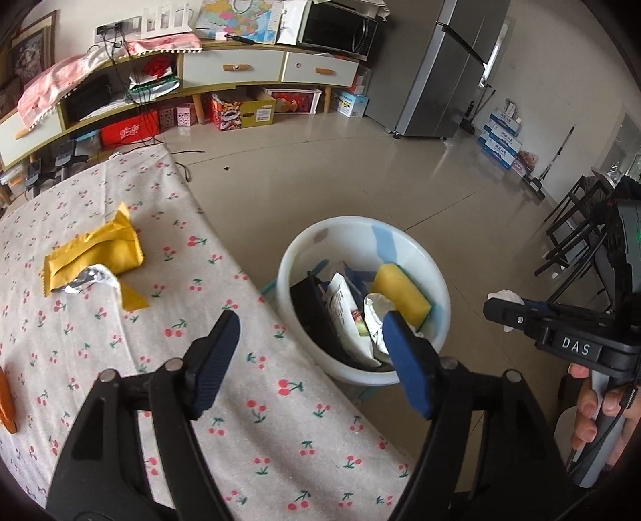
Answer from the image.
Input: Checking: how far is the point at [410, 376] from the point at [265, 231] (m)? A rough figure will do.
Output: 0.61 m
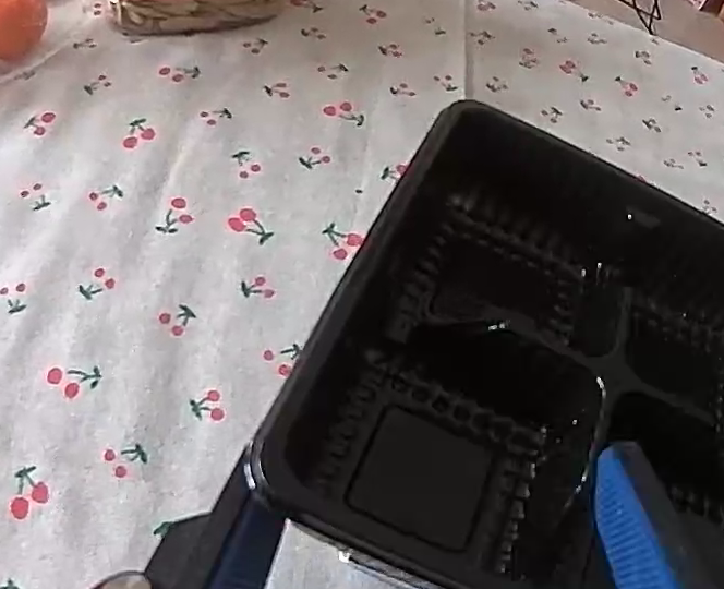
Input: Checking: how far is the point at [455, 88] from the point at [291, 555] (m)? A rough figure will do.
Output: 0.23 m
